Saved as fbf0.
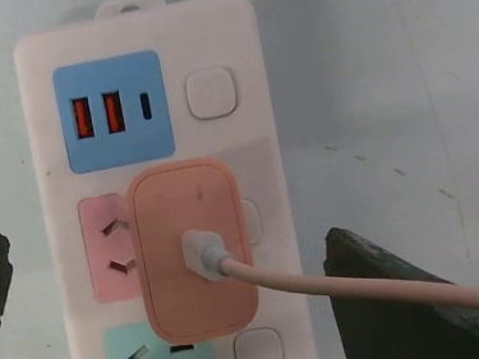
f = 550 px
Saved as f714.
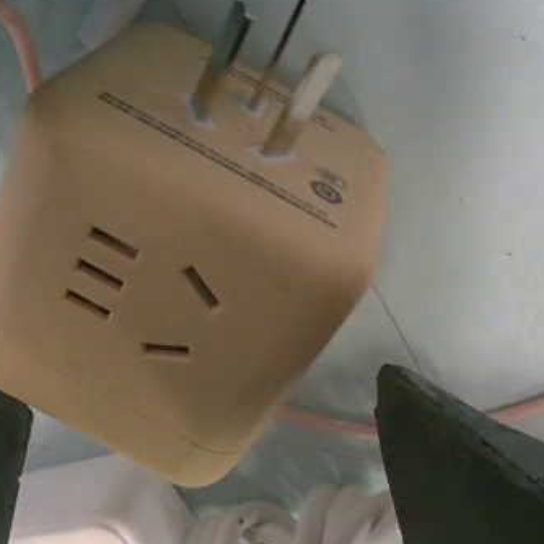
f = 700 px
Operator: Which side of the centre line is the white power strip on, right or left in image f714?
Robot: Left.
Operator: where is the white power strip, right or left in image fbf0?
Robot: Left.
